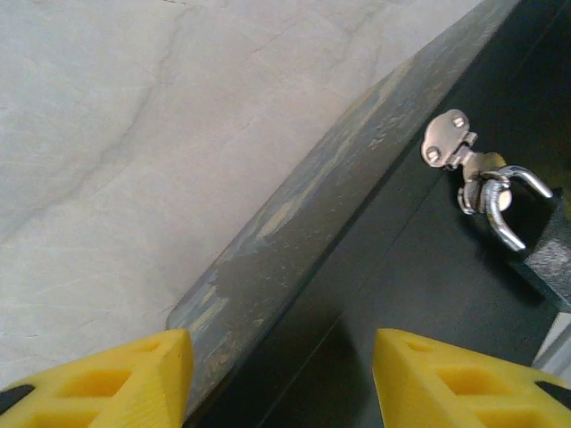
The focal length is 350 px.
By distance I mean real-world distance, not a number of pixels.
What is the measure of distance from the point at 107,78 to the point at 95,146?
0.052 m

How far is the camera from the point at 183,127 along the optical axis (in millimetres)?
268

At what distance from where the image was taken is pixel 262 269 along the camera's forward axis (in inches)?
5.19

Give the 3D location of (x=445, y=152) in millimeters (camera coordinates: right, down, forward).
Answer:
(52, -20, 110)

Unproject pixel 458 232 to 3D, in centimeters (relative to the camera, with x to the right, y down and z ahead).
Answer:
(5.7, 0.6, 11.2)

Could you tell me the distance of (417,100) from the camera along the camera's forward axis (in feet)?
0.446

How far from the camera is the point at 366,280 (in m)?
0.099

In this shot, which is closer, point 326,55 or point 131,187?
point 131,187

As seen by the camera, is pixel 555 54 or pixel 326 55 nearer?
pixel 555 54

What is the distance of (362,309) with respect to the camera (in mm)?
98

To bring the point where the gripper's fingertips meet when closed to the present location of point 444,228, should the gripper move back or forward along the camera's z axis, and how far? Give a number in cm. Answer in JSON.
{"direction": "forward", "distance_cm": 1.8}

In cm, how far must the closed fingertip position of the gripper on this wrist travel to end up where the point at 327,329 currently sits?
1.3

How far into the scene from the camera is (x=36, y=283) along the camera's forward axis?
0.756 ft

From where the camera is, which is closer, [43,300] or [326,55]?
[43,300]

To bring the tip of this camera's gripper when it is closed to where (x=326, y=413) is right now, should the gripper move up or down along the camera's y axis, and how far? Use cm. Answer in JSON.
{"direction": "down", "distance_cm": 1.8}

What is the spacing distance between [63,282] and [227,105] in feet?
0.574

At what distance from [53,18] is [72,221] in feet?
0.487

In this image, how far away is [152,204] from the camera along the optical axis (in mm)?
256

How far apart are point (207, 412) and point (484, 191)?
102mm

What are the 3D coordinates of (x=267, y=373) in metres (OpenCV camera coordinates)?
(-0.003, 0.039, 0.087)

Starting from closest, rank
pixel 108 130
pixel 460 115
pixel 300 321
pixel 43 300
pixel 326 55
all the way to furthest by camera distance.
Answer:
pixel 300 321 → pixel 460 115 → pixel 43 300 → pixel 108 130 → pixel 326 55

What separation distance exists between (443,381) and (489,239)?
0.217 ft

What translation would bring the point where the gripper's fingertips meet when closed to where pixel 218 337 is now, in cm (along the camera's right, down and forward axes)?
(-2.1, 0.5, 2.1)

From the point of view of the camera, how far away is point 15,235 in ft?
0.755

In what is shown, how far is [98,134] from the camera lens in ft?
0.822

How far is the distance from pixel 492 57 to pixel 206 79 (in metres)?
0.211

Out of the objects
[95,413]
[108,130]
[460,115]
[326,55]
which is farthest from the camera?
[326,55]
